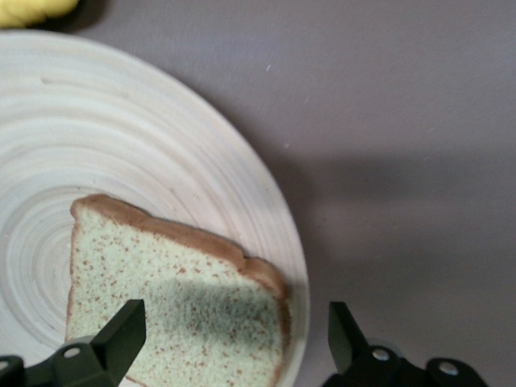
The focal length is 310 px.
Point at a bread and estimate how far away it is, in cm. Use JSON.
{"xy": [218, 302], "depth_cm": 17.3}
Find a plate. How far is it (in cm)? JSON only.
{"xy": [95, 121], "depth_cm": 17.6}
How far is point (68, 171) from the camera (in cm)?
19.4
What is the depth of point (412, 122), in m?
0.19
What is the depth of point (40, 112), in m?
0.18
